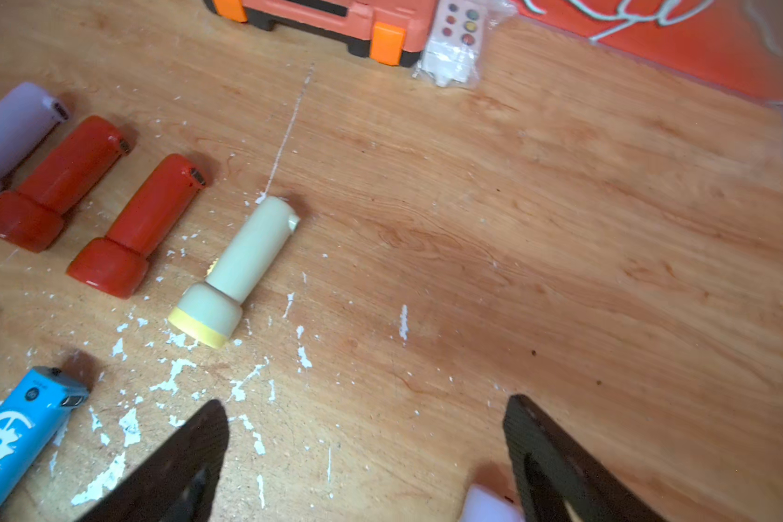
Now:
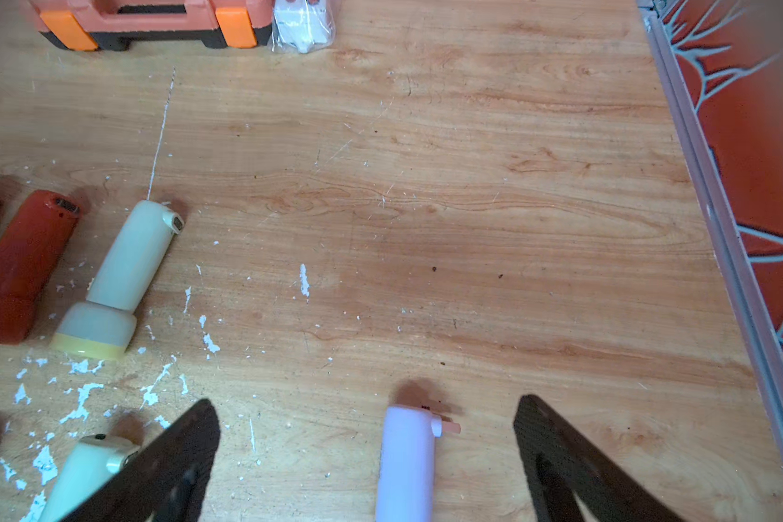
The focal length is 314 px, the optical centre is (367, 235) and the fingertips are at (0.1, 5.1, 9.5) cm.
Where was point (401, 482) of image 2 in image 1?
out of view
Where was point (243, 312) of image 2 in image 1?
[339, 335]
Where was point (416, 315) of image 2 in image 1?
[508, 395]
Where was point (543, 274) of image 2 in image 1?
[642, 394]
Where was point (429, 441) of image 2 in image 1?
out of view
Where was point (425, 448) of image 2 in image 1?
out of view
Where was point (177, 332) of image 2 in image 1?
[274, 335]
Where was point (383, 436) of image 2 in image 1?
[460, 514]
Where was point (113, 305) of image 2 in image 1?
[226, 292]
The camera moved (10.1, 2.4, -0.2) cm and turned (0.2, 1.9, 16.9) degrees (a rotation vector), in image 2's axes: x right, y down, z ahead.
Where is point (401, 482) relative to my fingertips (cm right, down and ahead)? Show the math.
Same point in image 1: out of view, so can't triangulate
Depth by eye: about 20.5 cm
Right of the camera: about 2.3 cm
Down from the camera: about 15.1 cm
From the fingertips = (right, down, depth) - fingertips = (2.3, 15.1, 20.5) - (0.1, 5.1, 9.5) = (2.2, 10.0, 11.0) cm
Is that point where the fingertips would close? no
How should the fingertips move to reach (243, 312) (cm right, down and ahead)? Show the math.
Same point in image 1: (339, 335)
Lens distortion: small
Without the rotation = (339, 335) rotated by (-0.2, -1.9, -16.9) degrees = (359, 342)
Parallax in x = 359 - 243 = 116 px
Pixels from centre = 359 - 367 = -8 px
Depth = (focal length * move right - pixels from centre * move ahead) / parallax = (314 * 10.1 - (-8) * (-0.2)) / 116 = (3171.4 - 1.6) / 116 = 3169.8 / 116 = 27.3 cm
Right of the camera: about -10.8 cm
Down from the camera: about 6.3 cm
From the fingertips = (right, down, depth) - fingertips = (-10.8, 6.3, 27.3) - (0.1, 5.1, 9.5) = (-10.9, 1.2, 17.8) cm
Is that point where the fingertips would close? no
